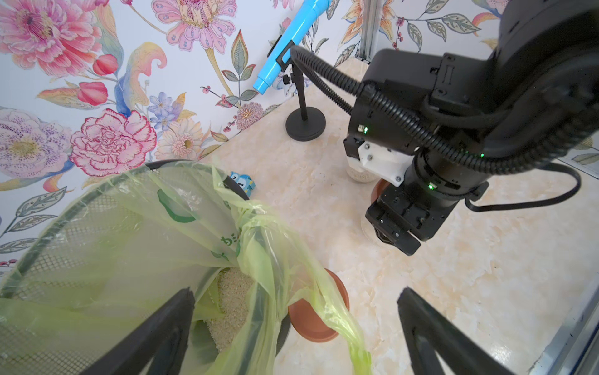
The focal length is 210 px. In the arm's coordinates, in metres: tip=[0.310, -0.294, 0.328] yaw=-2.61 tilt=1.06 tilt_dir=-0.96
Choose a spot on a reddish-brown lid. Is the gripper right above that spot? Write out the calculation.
Reddish-brown lid: at (310, 327)
Spot straight below the gripper: (312, 315)
Gap right in the picture ≈ -0.010 m
Gap up in the picture ≈ -0.007 m
Picture right, in the arm's axes = (cos(yaw), sin(yaw)) = (cos(-2.61), sin(-2.61)) = (-0.862, -0.507)
Picture up, in the arm's axes = (-sin(yaw), cos(yaw)) = (0.507, -0.862)
Move = gap right · picture right + gap up · picture up = -0.010 · (-0.862, -0.507) + (-0.007) · (0.507, -0.862) = (0.005, 0.011) m
Goal = tip + move = (0.310, -0.294) + (0.005, 0.011) = (0.315, -0.283) m
Length of the move = √(0.005² + 0.011²) = 0.012 m
Lined up (within 0.02 m)? 0.012 < 0.02, so yes
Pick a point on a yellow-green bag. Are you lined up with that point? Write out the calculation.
Yellow-green bag: at (146, 238)
Spot straight below the gripper: (312, 315)
Gap right in the picture ≈ -0.205 m
Gap up in the picture ≈ 0.080 m
Picture right, in the arm's axes = (cos(yaw), sin(yaw)) = (cos(-2.61), sin(-2.61)) = (-0.862, -0.507)
Picture up, in the arm's axes = (-sin(yaw), cos(yaw)) = (0.507, -0.862)
Move = gap right · picture right + gap up · picture up = -0.205 · (-0.862, -0.507) + 0.080 · (0.507, -0.862) = (0.217, 0.035) m
Goal = tip + move = (0.310, -0.294) + (0.217, 0.035) = (0.527, -0.259) m
Length of the move = √(0.217² + 0.035²) = 0.220 m
Lined up (within 0.02 m)? 0.220 ≥ 0.02, so no
